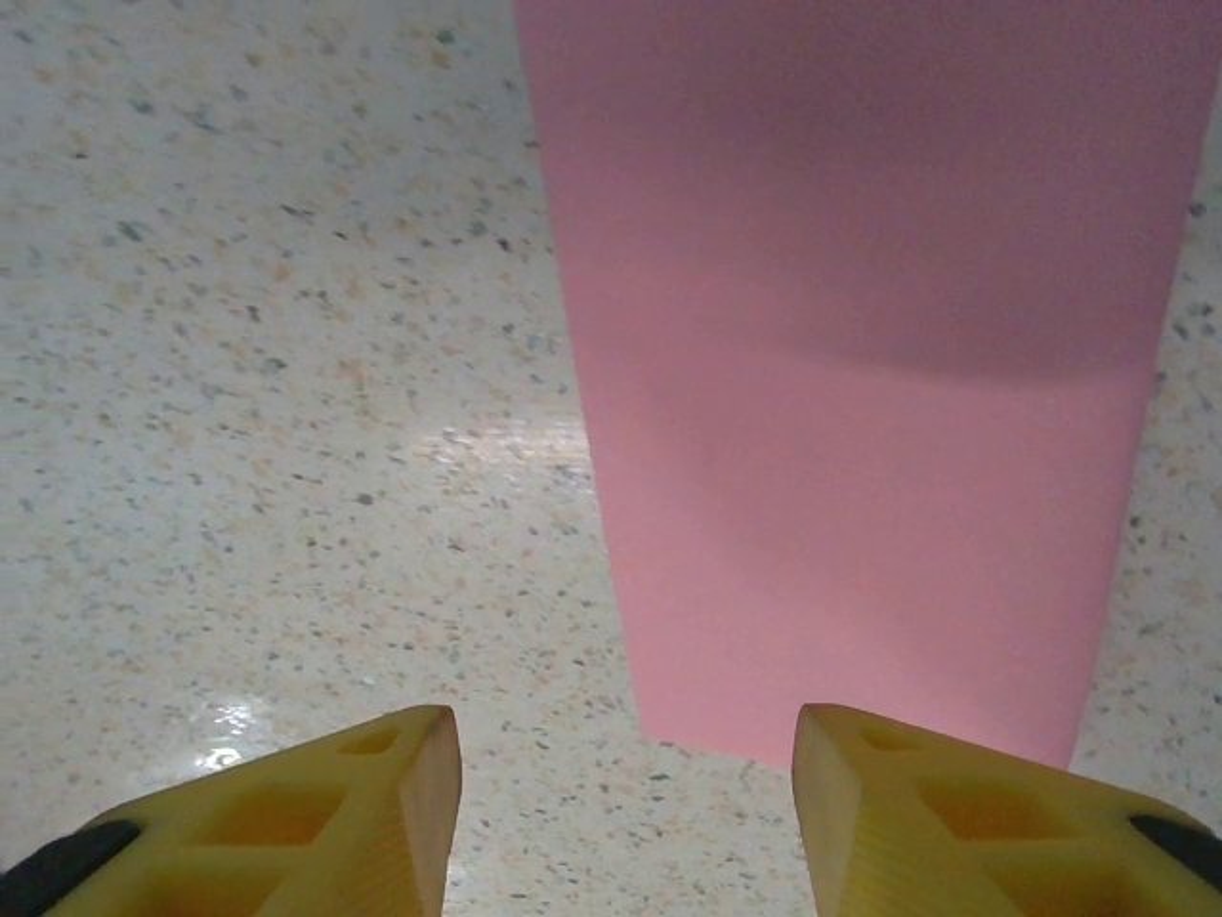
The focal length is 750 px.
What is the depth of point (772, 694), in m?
0.18
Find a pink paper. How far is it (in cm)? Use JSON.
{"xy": [867, 237], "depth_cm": 12.8}
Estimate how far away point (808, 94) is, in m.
0.12
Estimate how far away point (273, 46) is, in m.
0.13
